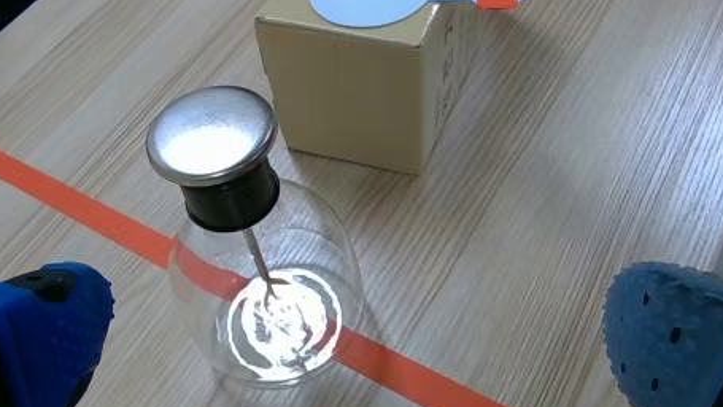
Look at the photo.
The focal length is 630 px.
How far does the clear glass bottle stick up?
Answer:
roughly 15.4 centimeters
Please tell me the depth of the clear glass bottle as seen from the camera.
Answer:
roughly 27.8 centimeters
